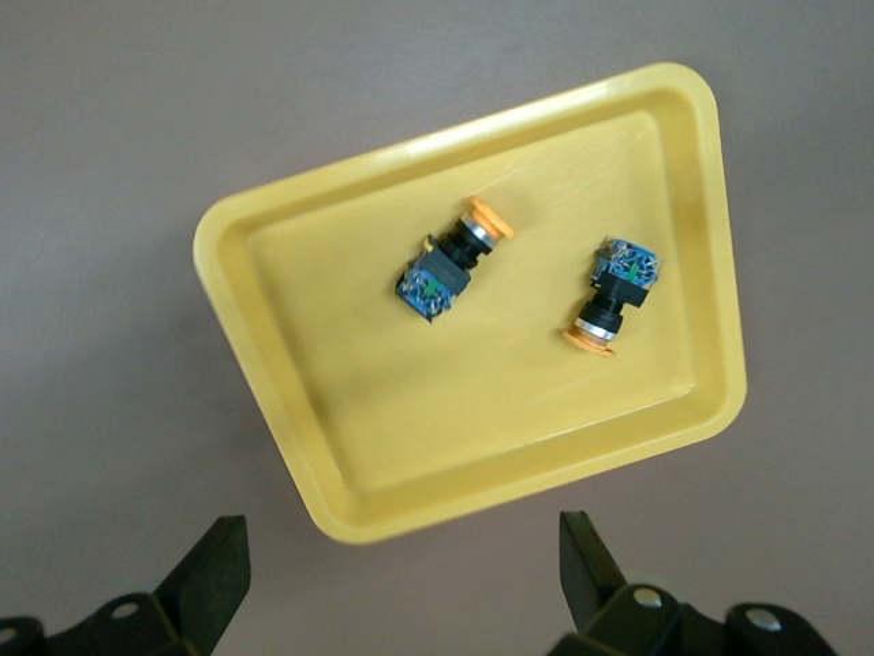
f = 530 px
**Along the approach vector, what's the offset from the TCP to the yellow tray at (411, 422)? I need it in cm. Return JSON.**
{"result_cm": 23.2}

